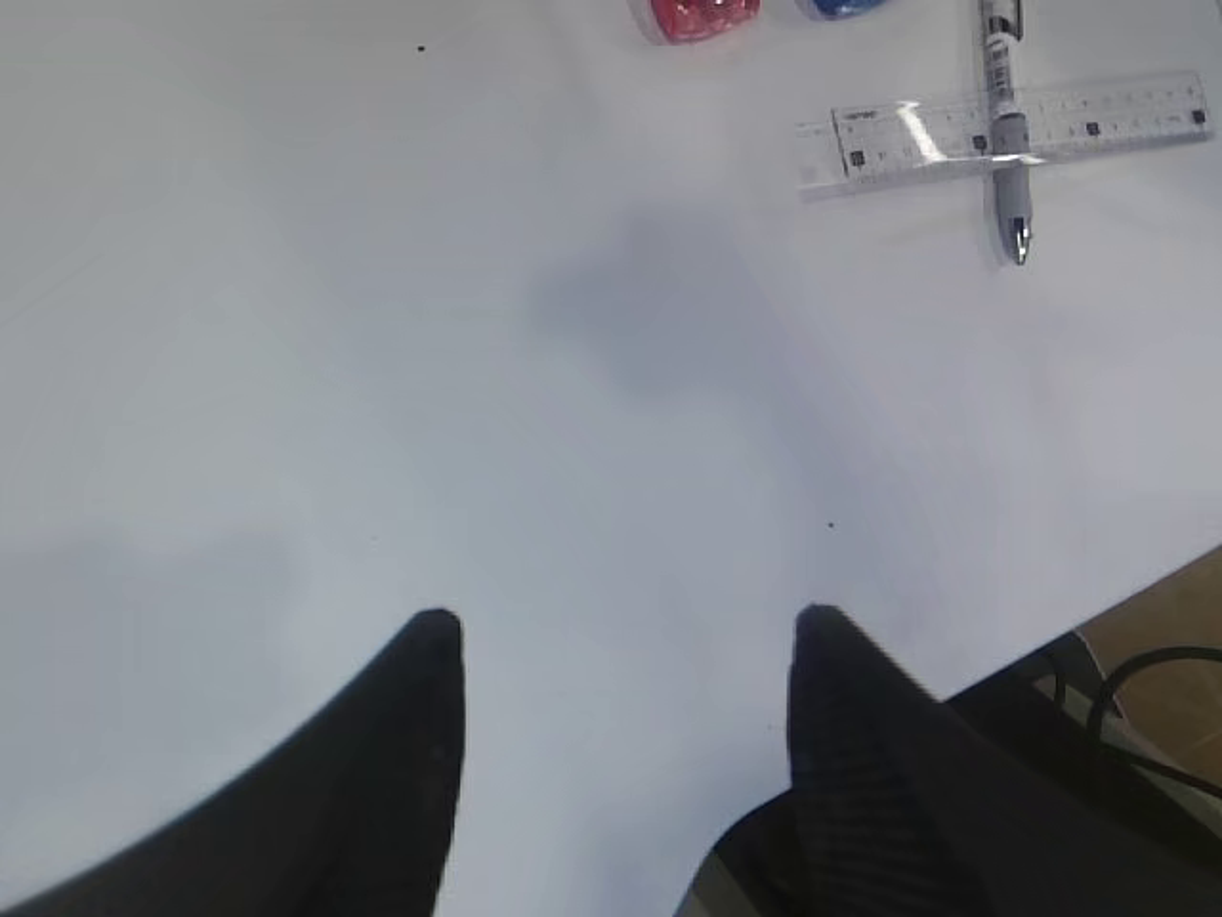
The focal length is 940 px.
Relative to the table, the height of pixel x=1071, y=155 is 0 centimetres.
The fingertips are 20 centimetres off the table.
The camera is 32 centimetres above the table.
